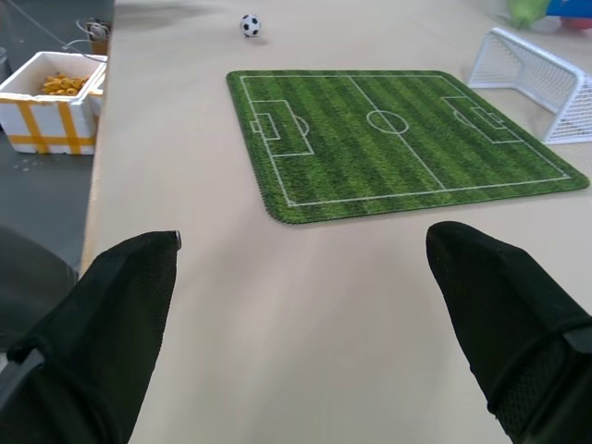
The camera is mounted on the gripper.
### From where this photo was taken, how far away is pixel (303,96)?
approx. 0.307 m

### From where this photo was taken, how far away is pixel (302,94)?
approx. 0.309 m

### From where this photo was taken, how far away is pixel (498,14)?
approx. 0.611 m

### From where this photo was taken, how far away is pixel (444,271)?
approx. 0.092 m

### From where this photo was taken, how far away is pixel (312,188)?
approx. 0.220 m

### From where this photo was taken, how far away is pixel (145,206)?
approx. 0.196 m

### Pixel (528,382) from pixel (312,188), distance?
approx. 0.166 m

